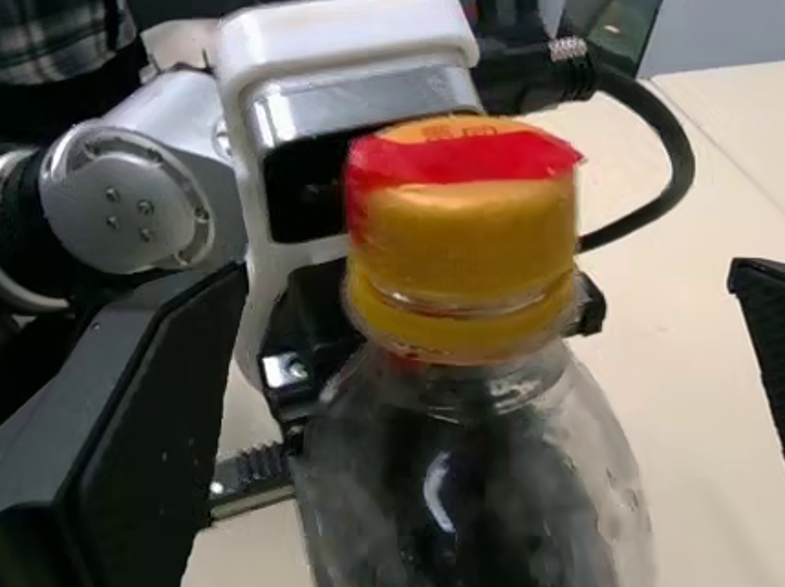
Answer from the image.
[request] Suppose the gripper picks items starting from the bottom of the frame and working up. Which of the yellow cap @ (x=463, y=224) or the bottle @ (x=473, y=509) does it pick first?
[reply] the bottle
[request] Scanning this photo from bottom to top, which do you reach first, the yellow cap @ (x=463, y=224) or the bottle @ (x=473, y=509)?
[reply] the bottle
